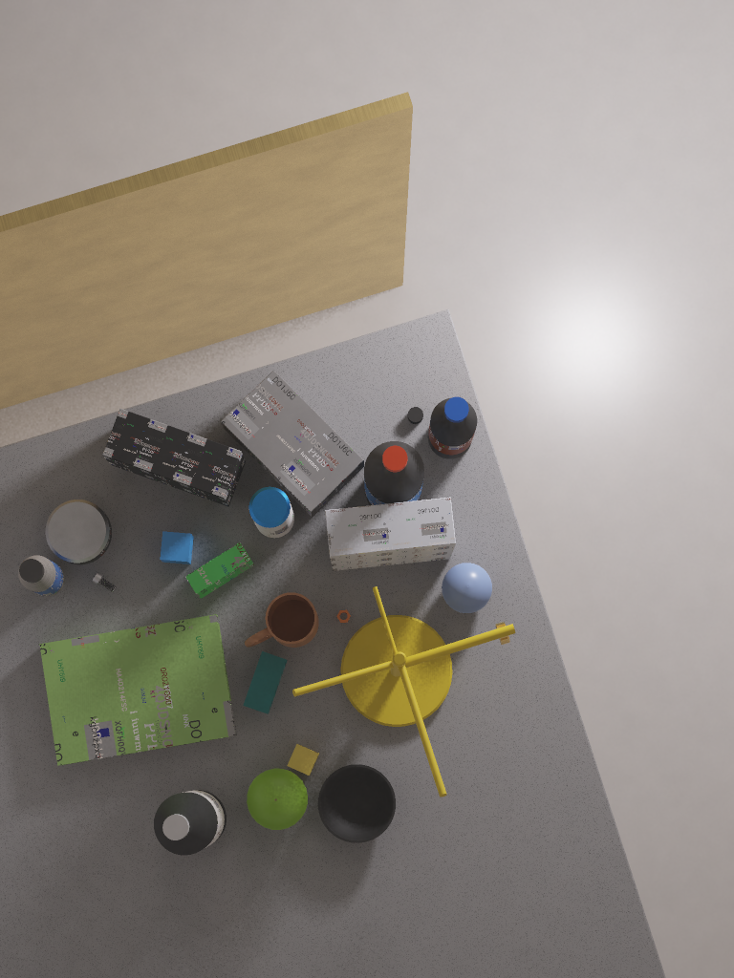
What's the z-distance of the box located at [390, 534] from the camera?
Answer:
2.5 m
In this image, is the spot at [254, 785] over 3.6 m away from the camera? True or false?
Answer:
false
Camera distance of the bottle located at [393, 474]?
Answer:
2.5 m
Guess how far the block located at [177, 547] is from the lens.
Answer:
2.7 m
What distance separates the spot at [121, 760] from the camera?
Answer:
2.7 m
